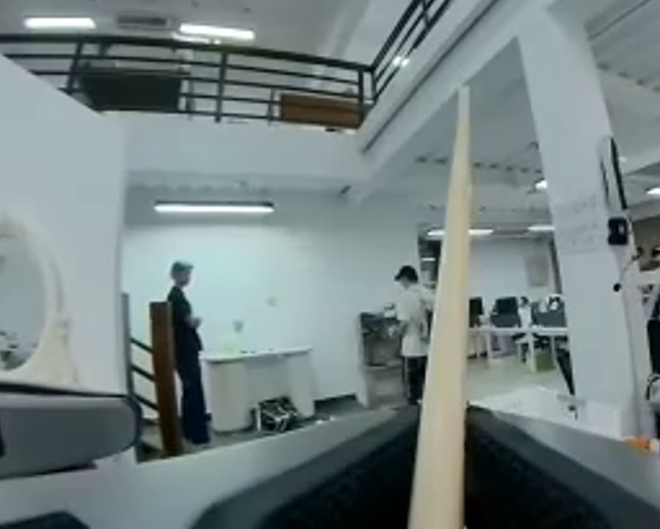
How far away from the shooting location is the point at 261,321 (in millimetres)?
4504

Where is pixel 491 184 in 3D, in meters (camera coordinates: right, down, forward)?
(1.778, -0.888, 4.016)

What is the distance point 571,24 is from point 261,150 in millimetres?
2689

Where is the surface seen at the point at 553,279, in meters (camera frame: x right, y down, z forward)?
(3.836, 0.356, 6.037)

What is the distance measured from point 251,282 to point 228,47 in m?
2.46

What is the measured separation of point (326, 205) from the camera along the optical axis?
4.77 m

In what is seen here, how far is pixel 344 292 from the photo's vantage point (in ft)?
15.52

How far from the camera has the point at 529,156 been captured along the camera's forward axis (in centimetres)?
363.9

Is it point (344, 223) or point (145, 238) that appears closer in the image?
point (145, 238)

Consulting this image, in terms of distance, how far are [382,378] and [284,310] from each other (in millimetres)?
1400

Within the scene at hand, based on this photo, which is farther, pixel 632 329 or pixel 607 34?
pixel 607 34

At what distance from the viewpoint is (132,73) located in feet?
11.27

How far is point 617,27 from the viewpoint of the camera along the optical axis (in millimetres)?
1566

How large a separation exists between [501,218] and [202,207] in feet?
13.37

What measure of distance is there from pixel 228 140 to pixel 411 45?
74.52 inches

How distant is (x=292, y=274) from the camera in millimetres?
4616

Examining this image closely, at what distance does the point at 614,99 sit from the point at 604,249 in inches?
78.22

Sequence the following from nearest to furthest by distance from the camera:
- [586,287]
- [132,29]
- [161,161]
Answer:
[586,287] < [161,161] < [132,29]

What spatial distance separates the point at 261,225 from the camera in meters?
4.58

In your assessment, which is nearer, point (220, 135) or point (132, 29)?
point (220, 135)

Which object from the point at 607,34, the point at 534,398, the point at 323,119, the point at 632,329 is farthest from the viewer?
the point at 323,119

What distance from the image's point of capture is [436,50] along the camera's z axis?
2.04 meters

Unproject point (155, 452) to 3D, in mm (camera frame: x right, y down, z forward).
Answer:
(-1326, 1375, 2834)
